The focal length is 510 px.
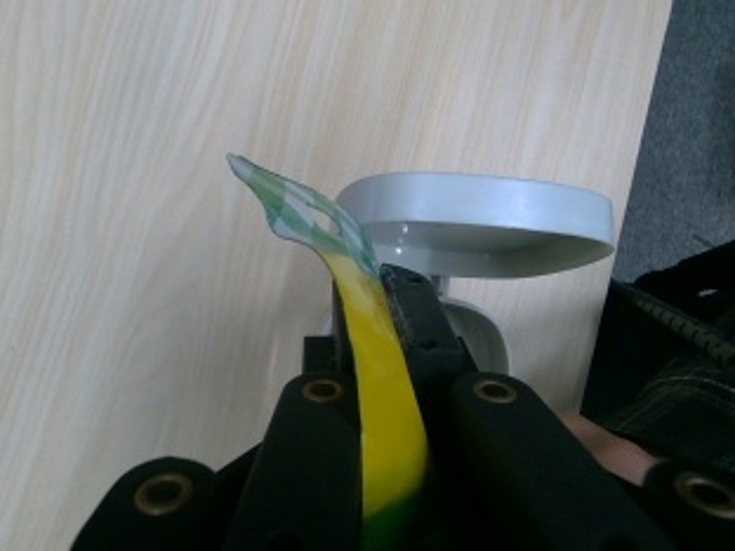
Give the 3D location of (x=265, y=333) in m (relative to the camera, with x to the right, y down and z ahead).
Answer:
(-0.058, 0.032, 0.284)

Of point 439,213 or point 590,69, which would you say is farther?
point 590,69

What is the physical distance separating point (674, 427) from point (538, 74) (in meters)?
0.210

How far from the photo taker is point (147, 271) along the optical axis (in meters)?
0.276

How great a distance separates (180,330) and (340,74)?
0.174 metres

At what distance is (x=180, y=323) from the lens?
0.910 feet

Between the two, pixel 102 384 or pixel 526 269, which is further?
pixel 102 384

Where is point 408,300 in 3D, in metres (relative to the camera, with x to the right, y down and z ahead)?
(0.008, 0.005, 0.098)

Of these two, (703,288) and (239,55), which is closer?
(239,55)

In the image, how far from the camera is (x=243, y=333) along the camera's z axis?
28.2 centimetres

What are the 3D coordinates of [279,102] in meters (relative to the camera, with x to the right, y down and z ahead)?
(-0.051, -0.100, 0.291)

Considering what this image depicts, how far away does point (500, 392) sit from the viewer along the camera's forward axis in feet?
0.244

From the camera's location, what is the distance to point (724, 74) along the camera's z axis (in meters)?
1.039

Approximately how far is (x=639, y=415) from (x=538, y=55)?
21.4cm

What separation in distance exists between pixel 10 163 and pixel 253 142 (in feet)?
0.441

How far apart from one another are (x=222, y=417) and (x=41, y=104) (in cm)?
20.2

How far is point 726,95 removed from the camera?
40.87 inches

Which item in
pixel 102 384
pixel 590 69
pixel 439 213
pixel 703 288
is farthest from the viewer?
pixel 703 288

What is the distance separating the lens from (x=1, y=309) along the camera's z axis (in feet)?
0.866

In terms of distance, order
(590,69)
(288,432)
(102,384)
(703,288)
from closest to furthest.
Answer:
(288,432), (102,384), (590,69), (703,288)

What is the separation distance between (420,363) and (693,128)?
1.165 m

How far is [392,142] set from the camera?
0.985 feet

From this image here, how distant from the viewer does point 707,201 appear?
40.35 inches
